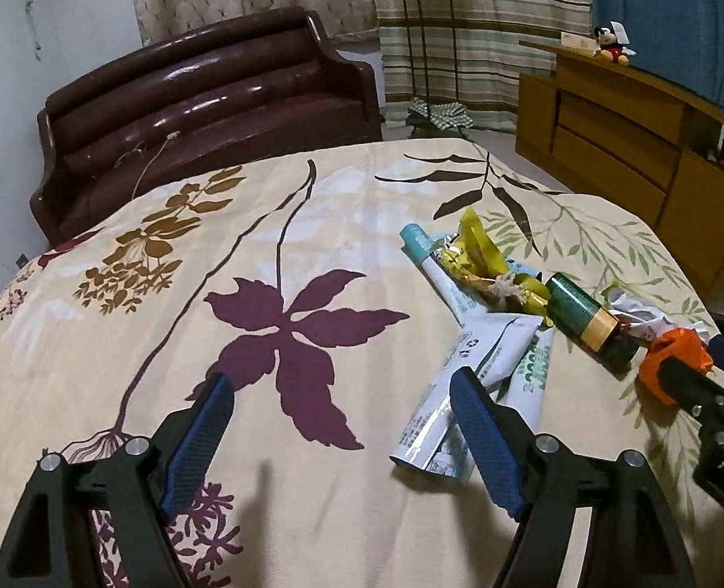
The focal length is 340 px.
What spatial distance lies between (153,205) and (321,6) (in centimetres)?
216.4

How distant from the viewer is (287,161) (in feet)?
1.408

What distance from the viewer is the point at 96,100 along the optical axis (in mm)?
1265

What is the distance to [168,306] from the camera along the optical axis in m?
0.221

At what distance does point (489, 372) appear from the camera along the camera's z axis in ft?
0.470

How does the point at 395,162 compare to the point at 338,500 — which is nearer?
the point at 338,500

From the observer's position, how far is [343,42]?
1836 millimetres

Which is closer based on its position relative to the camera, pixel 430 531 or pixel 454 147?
pixel 430 531

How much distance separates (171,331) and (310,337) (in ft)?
0.331

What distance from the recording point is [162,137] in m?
1.493

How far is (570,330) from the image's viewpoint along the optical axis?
175 mm

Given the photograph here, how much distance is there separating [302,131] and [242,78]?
683mm

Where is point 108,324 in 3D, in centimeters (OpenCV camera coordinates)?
(-20.1, 2.5, 21.3)

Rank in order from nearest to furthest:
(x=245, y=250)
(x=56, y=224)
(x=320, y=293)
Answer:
(x=320, y=293), (x=245, y=250), (x=56, y=224)

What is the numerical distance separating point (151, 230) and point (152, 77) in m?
1.892

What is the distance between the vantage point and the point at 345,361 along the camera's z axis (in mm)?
176

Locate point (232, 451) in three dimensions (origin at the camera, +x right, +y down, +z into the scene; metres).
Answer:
(-0.062, 0.078, 0.144)

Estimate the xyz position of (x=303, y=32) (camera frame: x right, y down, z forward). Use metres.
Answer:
(-0.346, -1.678, 1.669)

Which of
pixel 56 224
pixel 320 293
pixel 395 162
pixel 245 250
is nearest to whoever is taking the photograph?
pixel 320 293

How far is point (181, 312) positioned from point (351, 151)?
0.316m

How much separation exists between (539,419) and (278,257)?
0.666 feet

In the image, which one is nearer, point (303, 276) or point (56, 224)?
point (303, 276)

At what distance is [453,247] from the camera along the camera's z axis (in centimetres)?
20.3
